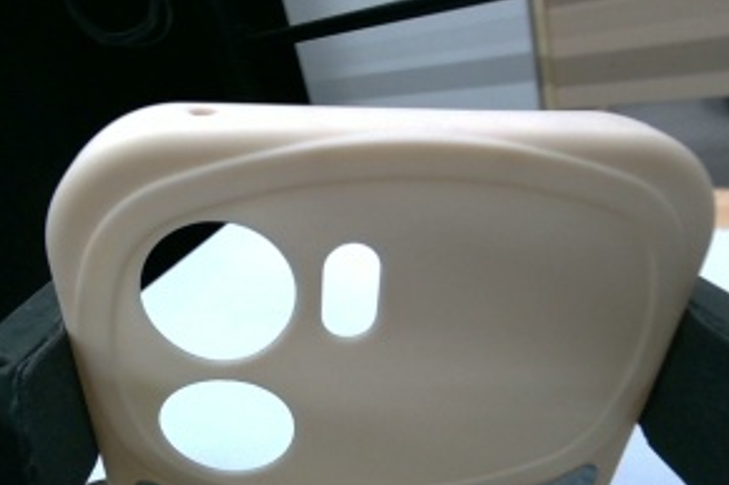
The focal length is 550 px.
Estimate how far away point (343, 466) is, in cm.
7.9
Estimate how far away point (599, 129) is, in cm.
6.3
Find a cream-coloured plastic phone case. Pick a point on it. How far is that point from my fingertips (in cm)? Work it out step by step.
Where the fingertips would meet: at (360, 274), depth ≈ 11.2 cm
Cream-coloured plastic phone case: at (524, 214), depth ≈ 6.5 cm
Ahead = object depth - fingertip depth = 6.5 - 11.2 = -4.7 cm
Right of the fingertips ≈ 1.6 cm
Down from the fingertips ≈ -1.0 cm
Distance = √(ahead² + right² + down²) = √((-4.7)² + 1.6² + (-1.0)²) = 5.1 cm
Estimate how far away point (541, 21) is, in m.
1.33
